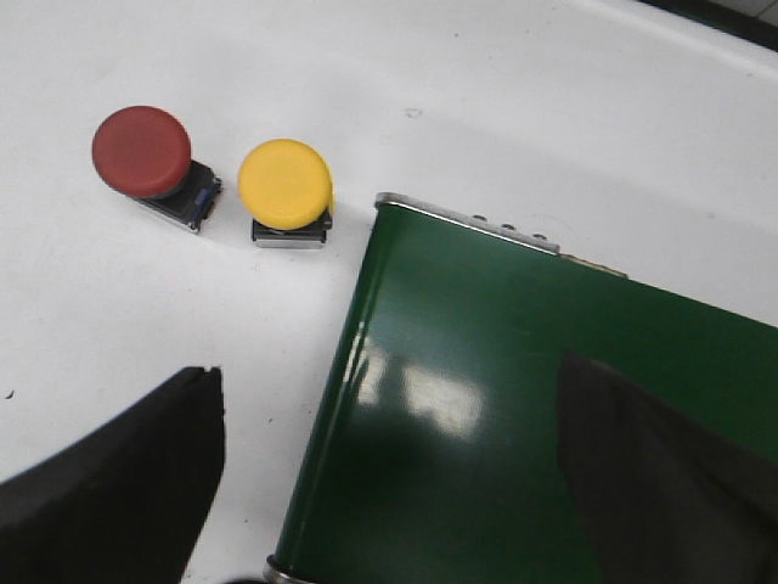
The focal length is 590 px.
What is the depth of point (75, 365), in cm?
29.5
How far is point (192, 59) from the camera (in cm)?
32.9
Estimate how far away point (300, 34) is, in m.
0.339
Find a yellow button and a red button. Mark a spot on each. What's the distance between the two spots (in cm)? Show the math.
Yellow button: pixel (285, 181), depth: about 24.6 cm
Red button: pixel (141, 146), depth: about 24.2 cm
Difference in the image plane: about 5.8 cm
Depth difference = 24.6 - 24.2 = 0.4 cm
Distance = sqrt(difference in the image plane^2 + depth difference^2) = sqrt(5.8^2 + 0.4^2) = 5.8 cm
